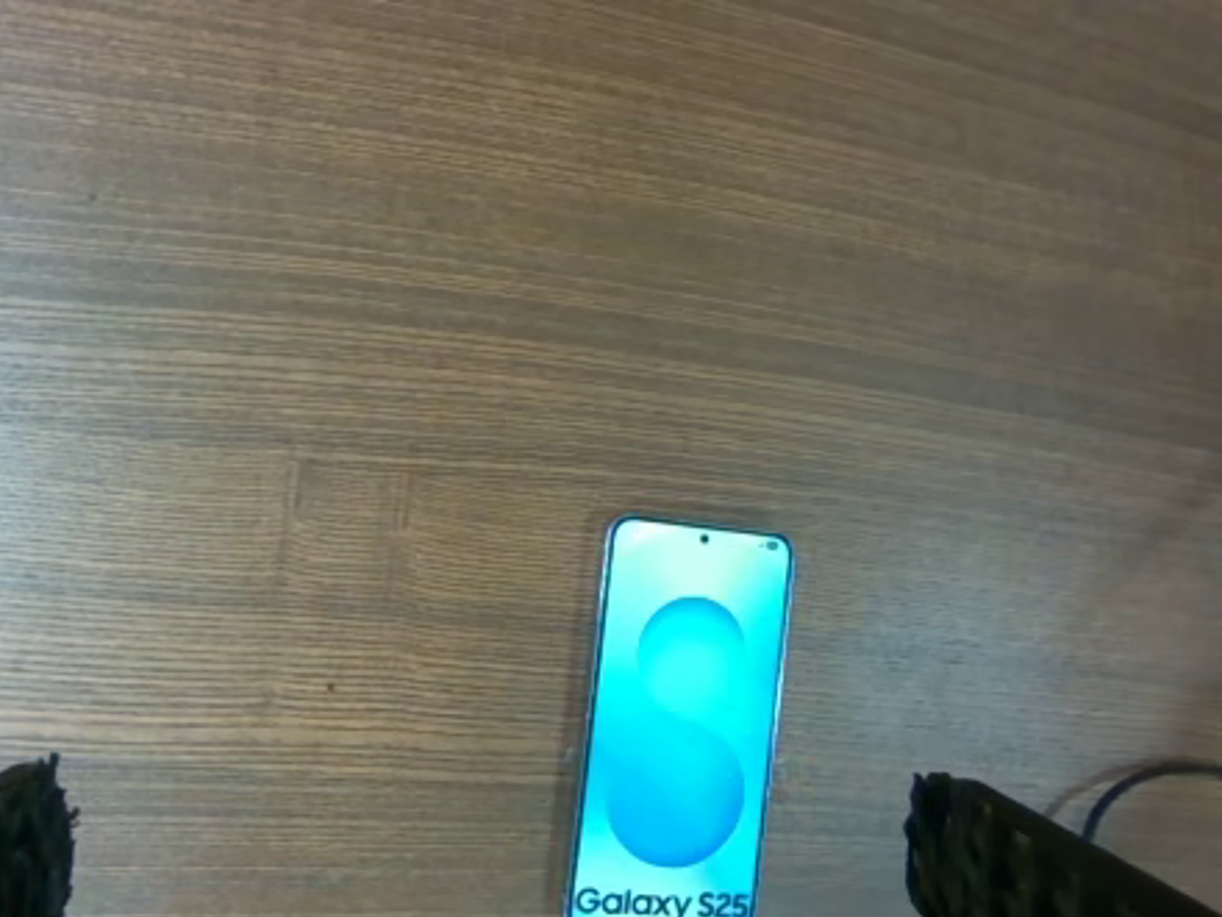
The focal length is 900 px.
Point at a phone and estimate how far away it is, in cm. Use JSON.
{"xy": [701, 579], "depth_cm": 31.8}
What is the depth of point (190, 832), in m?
0.289
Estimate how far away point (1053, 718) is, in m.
0.357
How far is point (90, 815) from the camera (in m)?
0.283
